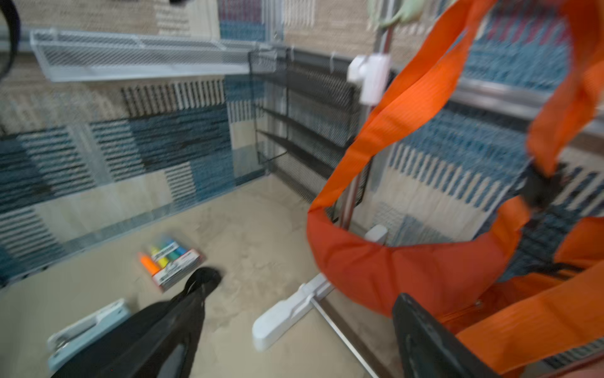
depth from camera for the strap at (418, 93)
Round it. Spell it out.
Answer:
Twenty-one centimetres.
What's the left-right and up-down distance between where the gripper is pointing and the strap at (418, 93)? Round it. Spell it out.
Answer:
Right: twelve centimetres and up: seven centimetres.
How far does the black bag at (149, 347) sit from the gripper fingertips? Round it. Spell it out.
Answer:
Six centimetres.
